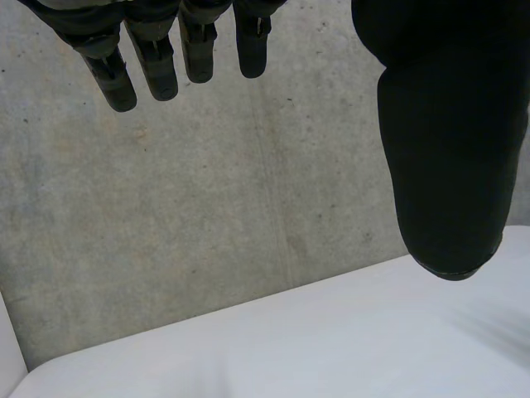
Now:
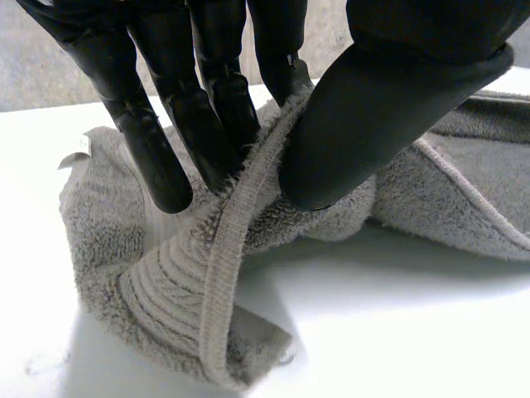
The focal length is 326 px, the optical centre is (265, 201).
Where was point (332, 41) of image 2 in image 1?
[360, 238]
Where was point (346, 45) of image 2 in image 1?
[373, 238]
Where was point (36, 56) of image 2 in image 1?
[120, 298]
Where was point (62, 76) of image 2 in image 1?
[138, 309]
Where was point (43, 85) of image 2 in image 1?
[123, 319]
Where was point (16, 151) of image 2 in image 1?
out of view
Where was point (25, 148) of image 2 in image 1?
out of view
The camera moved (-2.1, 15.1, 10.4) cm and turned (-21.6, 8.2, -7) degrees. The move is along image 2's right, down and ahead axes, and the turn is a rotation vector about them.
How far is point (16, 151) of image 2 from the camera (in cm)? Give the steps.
In image 1: out of view, so can't triangulate
Depth ≈ 39.5 cm
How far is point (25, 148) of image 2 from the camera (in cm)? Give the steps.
In image 1: out of view, so can't triangulate
Depth ≈ 40.3 cm
